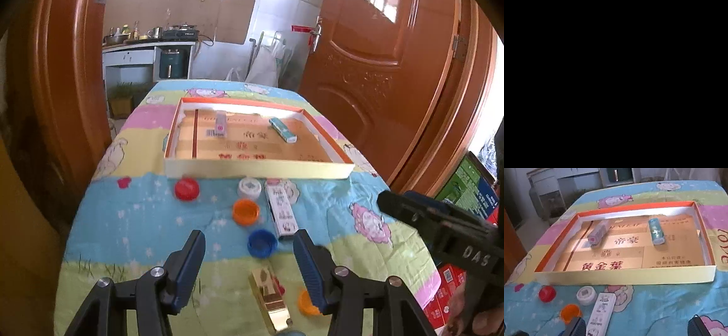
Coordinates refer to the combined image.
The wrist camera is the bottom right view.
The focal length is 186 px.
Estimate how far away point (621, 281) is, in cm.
27.7
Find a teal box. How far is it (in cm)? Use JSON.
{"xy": [656, 231], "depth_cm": 34.5}
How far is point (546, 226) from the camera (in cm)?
213.1
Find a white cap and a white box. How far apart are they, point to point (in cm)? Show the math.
White cap: pixel (585, 295), depth ≈ 26.3 cm
White box: pixel (600, 318), depth ≈ 23.1 cm
Difference in the image plane ≈ 3.8 cm
Depth difference = 26.3 - 23.1 = 3.2 cm
Distance = sqrt(difference in the image plane^2 + depth difference^2) = sqrt(3.8^2 + 3.2^2) = 5.0 cm
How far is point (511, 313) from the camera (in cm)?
26.8
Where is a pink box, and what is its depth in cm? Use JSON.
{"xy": [597, 234], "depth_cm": 36.9}
